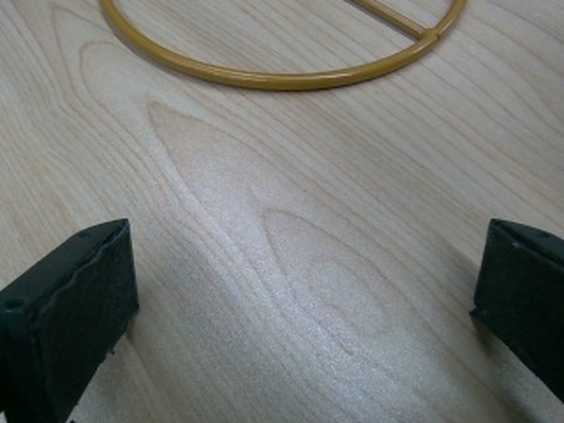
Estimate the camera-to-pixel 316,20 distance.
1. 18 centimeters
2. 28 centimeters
1
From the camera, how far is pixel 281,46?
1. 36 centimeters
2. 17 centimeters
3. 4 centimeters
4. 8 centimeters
2
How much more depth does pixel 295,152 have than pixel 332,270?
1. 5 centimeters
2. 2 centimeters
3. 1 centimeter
2
